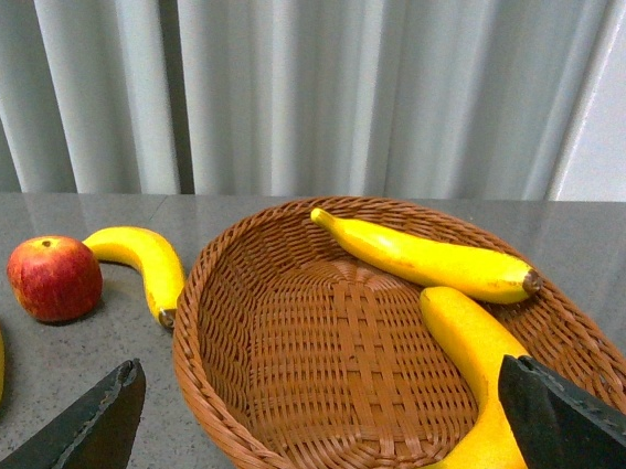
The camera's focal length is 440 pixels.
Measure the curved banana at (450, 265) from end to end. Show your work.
True size ≈ 17.9 cm
Opposite edges: (333, 237), (539, 288)
Size in pixels = √((539 - 333)² + (288 - 237)²) = 212 px
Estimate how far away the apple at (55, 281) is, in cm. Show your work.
True size ≈ 7.2 cm
Opposite edges: (44, 236), (65, 320)
Size in pixels = √((65 - 44)² + (320 - 236)²) = 87 px
Depth = focal length × true size / size in pixels = 440 × 7.2 / 87 = 36.4 cm
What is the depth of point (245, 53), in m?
0.59
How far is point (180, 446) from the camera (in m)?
0.27
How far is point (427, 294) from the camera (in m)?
0.34
